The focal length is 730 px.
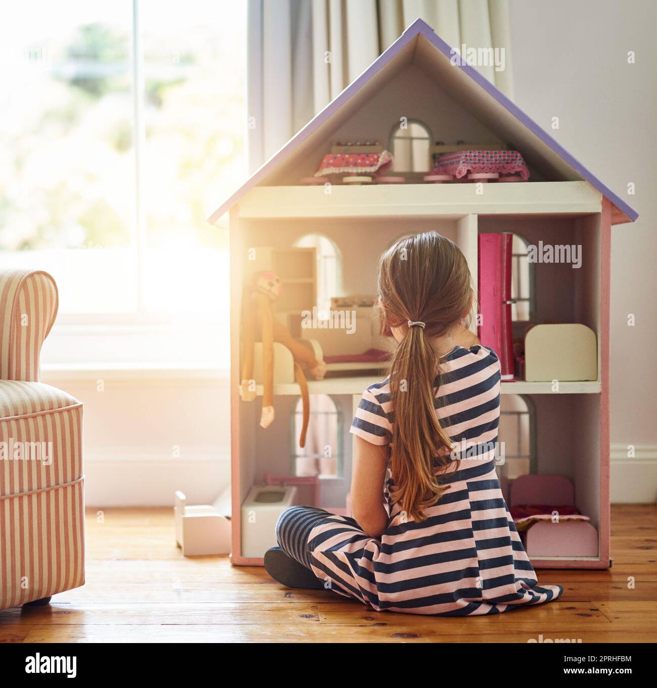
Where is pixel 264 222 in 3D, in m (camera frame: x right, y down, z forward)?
(-0.16, -0.31, 1.85)

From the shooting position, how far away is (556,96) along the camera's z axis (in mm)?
2053

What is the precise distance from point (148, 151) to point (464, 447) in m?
1.54

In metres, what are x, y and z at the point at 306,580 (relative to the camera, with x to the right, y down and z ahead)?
(-0.04, 0.46, 1.42)

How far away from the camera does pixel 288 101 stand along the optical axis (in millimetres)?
1981

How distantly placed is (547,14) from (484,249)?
904 millimetres

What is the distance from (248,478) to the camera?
1749mm

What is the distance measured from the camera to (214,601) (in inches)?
53.3

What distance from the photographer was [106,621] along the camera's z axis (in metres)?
1.26

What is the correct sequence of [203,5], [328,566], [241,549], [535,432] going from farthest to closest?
[203,5] > [535,432] > [241,549] > [328,566]

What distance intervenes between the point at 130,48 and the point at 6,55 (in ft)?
1.37

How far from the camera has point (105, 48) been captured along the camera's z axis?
228cm

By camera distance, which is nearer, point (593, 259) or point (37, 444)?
point (37, 444)

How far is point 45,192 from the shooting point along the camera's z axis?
2326 millimetres

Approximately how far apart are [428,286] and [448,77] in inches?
27.4

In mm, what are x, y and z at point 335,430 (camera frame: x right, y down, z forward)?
(18, 233, 1959)

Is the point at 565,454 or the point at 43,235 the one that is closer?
the point at 565,454

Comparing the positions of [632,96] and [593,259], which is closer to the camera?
[593,259]

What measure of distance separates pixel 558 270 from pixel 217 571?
3.61ft

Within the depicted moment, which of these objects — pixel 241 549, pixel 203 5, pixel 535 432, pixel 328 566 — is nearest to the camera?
pixel 328 566

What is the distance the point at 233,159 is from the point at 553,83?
98 centimetres

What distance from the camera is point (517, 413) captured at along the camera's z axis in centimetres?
187

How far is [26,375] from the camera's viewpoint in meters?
1.39
